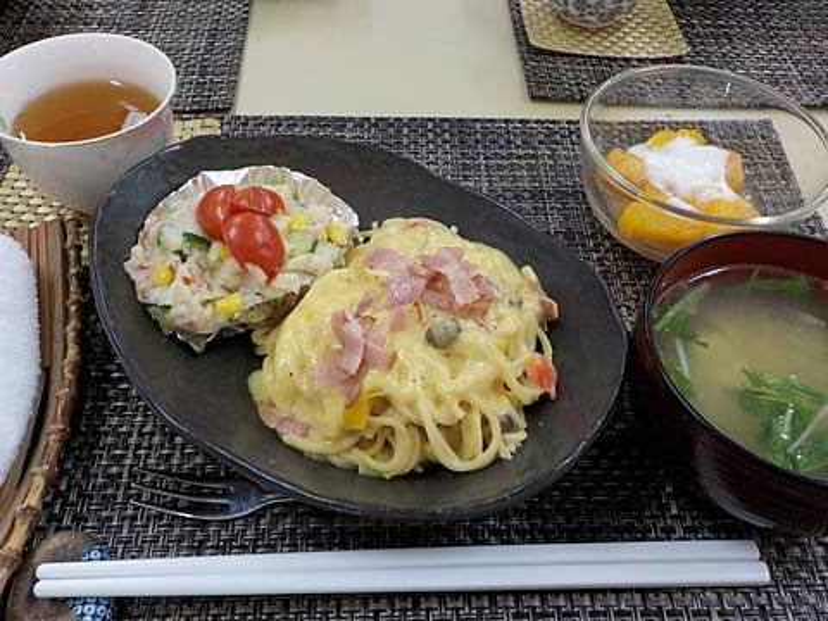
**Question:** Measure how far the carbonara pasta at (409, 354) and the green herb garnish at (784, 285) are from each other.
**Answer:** 14.5 cm or so.

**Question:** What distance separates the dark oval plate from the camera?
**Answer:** 44.7 cm or so.

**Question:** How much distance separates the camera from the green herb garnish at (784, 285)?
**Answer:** 44.6 cm, roughly.

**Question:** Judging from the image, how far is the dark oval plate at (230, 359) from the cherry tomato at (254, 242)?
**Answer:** roughly 4.5 cm

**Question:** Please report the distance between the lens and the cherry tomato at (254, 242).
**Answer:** Maybe 44.6 cm.

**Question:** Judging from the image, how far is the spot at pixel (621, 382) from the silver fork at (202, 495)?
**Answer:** Roughly 15.2 cm.

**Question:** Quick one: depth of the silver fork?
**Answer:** The depth is 41.6 cm.

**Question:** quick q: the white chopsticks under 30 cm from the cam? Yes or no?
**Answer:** no

